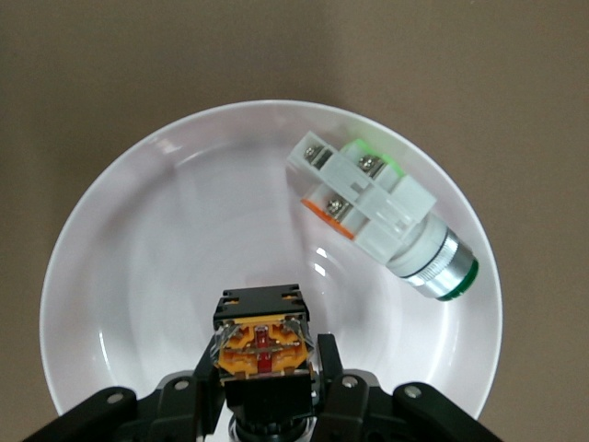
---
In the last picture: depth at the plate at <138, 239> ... 14.9 cm
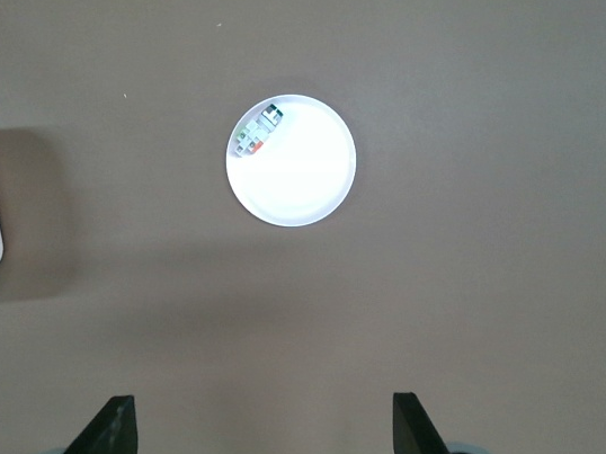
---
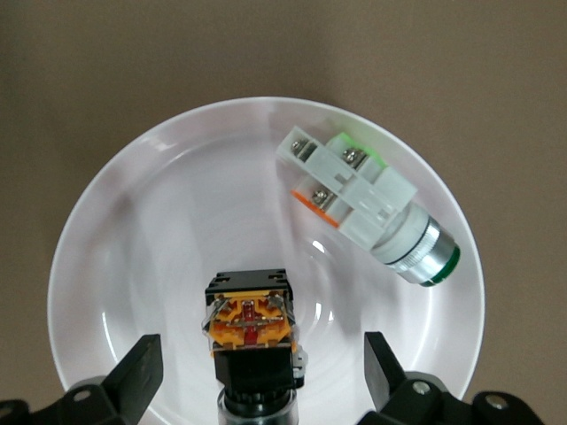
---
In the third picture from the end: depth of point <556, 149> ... 15.9 cm
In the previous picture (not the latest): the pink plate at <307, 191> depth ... 64.2 cm
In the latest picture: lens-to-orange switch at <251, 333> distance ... 13.1 cm
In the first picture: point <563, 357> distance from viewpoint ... 17.2 cm
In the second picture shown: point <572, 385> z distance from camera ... 68.3 cm
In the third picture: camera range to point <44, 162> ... 15.2 cm
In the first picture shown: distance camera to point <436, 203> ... 14.2 cm
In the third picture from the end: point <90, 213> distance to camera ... 13.7 cm
